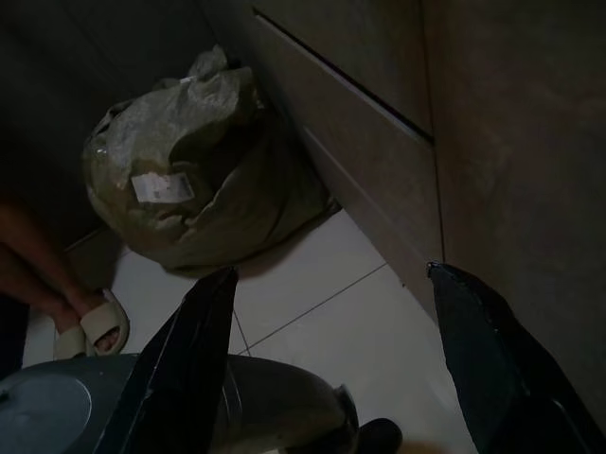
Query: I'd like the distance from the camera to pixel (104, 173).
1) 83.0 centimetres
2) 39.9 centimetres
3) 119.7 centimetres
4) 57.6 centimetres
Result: 1
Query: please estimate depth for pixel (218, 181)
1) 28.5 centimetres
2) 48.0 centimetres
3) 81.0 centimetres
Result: 3
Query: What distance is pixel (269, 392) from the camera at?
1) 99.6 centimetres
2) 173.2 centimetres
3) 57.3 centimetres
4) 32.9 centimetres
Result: 4
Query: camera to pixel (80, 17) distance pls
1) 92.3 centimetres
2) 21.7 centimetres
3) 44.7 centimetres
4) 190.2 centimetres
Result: 1
